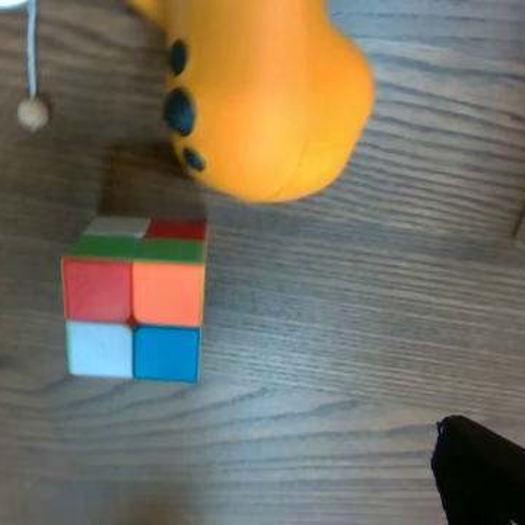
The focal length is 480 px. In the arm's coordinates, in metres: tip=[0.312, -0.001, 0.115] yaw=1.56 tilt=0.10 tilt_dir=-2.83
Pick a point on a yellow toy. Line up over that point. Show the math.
Yellow toy: pixel (270, 75)
Where the gripper would land: (210, 285)
Gap right in the image ≈ 0.015 m
Gap up in the image ≈ 0.067 m
Image right, in the arm's axes = (cos(yaw), sin(yaw)) = (cos(1.56), sin(1.56)) = (0.011, 1.000)
Image up, in the arm's axes = (-sin(yaw), cos(yaw)) = (-1.000, 0.011)
Move = gap right × image right + gap up × image up = 0.015 × (0.011, 1.000) + 0.067 × (-1.000, 0.011) = (-0.067, 0.016) m
New position = tip + move = (0.312, -0.001) + (-0.067, 0.016) = (0.245, 0.015) m
Distance to move = √((-0.067)² + 0.016²) = 0.069 m
Lined up before the move (within 0.02 m)? 0.069 ≥ 0.02, so no
